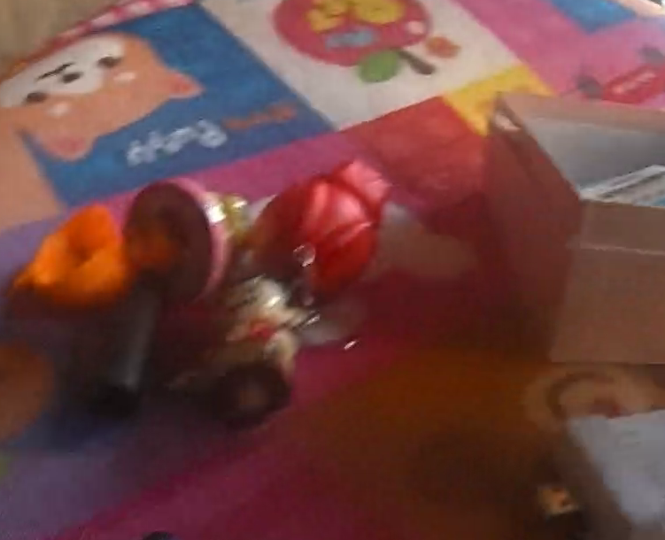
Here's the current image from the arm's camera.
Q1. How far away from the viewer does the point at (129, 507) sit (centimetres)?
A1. 18.2 centimetres from the camera.

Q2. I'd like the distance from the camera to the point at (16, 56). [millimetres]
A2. About 1063 millimetres from the camera.

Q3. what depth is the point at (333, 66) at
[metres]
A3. About 0.487 metres from the camera.

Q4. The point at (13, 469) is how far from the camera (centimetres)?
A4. Around 19.5 centimetres.

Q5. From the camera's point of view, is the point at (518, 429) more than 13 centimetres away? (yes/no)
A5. yes

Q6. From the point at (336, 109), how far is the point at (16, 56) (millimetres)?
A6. Just about 882 millimetres.

